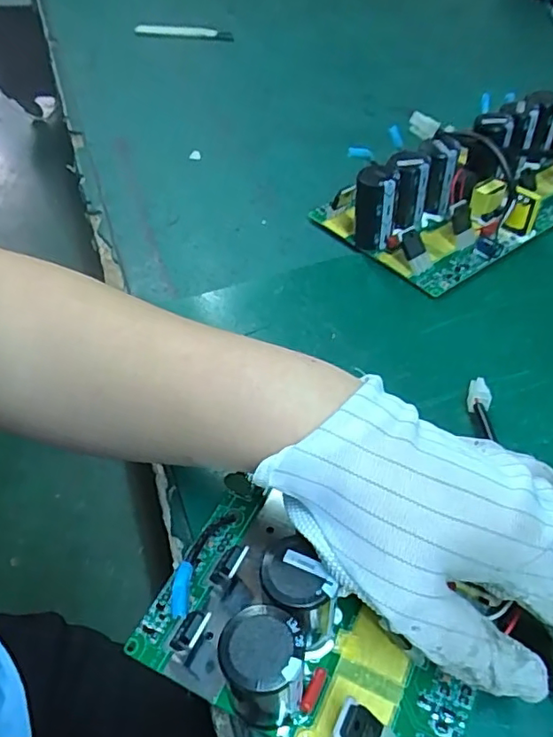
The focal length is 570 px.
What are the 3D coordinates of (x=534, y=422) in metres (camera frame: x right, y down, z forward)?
(0.144, 0.031, 0.314)

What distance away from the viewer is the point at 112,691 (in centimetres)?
39.1

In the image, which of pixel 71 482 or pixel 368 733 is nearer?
pixel 368 733

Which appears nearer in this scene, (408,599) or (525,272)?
(408,599)

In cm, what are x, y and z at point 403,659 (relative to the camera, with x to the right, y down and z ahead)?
(5.3, 12.1, 22.7)

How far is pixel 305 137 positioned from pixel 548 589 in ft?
1.659

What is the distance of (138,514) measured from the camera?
3.577ft

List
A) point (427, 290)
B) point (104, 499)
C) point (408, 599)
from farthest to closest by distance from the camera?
point (104, 499)
point (427, 290)
point (408, 599)

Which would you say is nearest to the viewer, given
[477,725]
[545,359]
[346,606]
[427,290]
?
[477,725]

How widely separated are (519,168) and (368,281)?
0.166m

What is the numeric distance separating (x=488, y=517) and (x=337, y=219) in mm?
325

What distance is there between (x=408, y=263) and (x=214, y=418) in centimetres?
24.2

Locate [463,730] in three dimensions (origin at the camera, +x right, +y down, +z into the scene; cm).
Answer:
(7.2, 14.0, 20.9)

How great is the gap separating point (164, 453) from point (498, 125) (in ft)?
1.220

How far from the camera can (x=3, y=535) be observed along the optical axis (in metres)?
1.088

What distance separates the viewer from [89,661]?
405mm

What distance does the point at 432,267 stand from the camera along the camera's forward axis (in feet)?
1.348

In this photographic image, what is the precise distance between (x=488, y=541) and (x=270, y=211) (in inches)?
14.44

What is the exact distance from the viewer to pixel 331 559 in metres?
0.195

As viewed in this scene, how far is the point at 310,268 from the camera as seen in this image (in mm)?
423

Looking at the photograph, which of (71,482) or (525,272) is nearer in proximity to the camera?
(525,272)

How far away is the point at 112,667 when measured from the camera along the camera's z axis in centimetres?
40.3

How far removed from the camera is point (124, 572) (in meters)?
1.010
